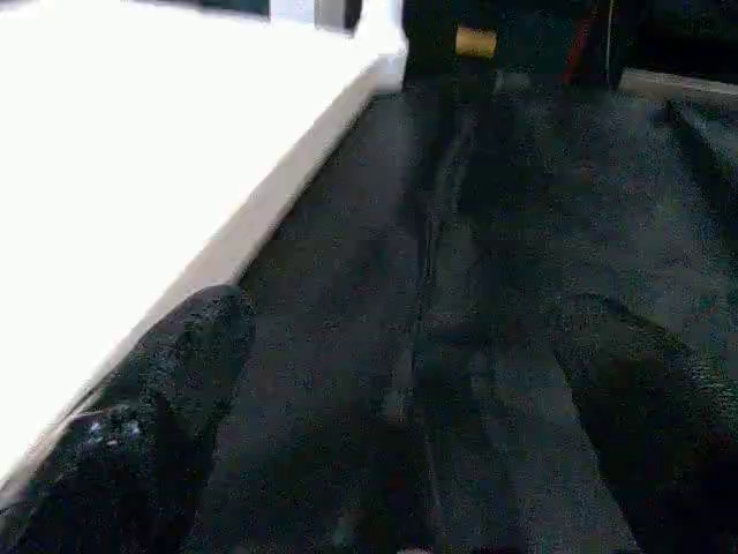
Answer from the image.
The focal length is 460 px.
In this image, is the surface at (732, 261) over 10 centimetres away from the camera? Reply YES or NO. YES
